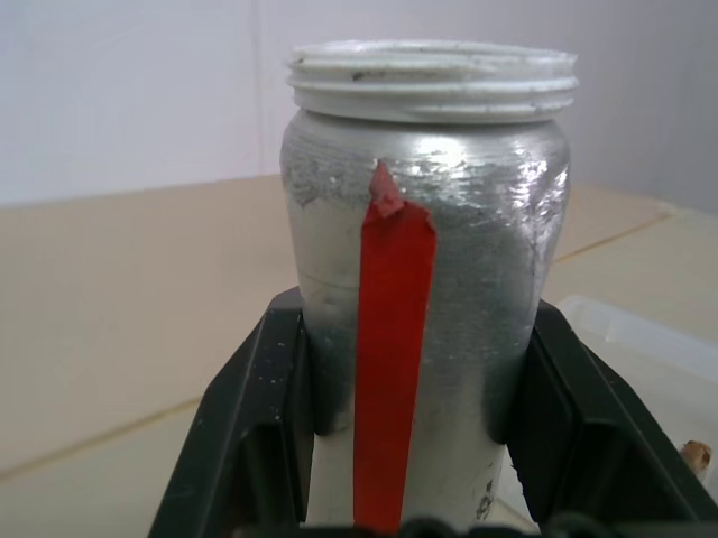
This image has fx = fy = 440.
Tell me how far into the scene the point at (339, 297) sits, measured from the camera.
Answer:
0.065 metres
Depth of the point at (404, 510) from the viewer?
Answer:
0.079 metres
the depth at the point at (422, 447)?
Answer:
0.072 metres
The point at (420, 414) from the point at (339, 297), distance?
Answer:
0.023 metres
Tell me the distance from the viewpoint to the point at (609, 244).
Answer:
0.451 metres
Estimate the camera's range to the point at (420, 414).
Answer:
0.069 metres
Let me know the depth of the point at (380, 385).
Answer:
0.065 metres
